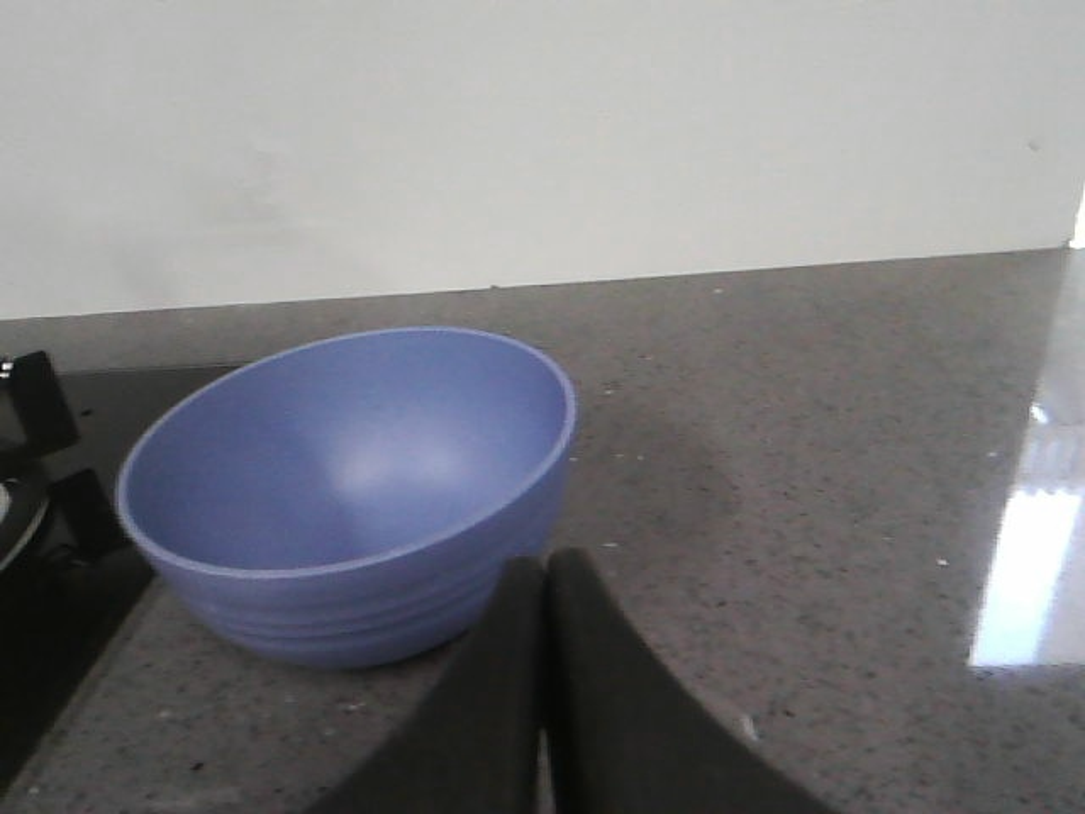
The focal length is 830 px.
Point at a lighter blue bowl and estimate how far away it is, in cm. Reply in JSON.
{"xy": [329, 501], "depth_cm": 33.9}
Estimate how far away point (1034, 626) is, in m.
0.275
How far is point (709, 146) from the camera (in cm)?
51.8
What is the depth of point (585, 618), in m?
0.093
